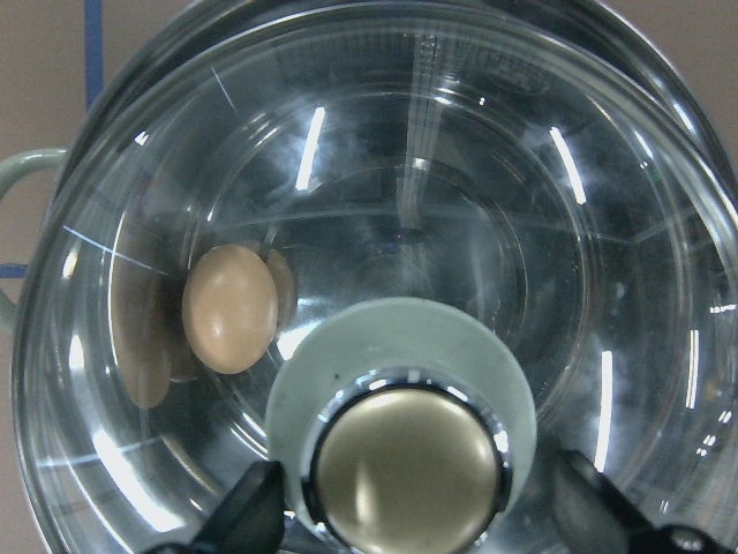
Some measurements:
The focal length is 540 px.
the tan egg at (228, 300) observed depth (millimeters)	230
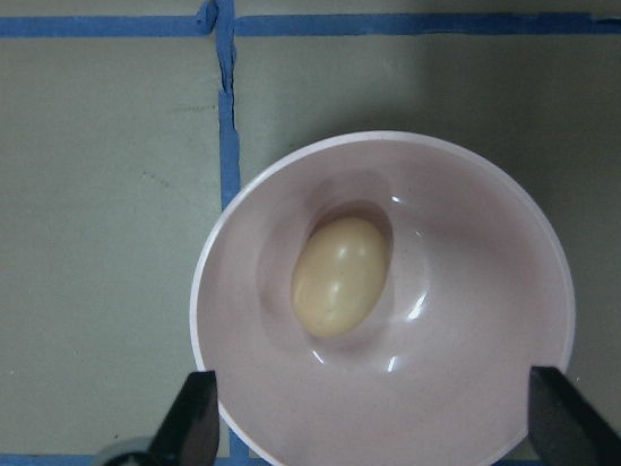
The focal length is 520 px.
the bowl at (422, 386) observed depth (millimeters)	253
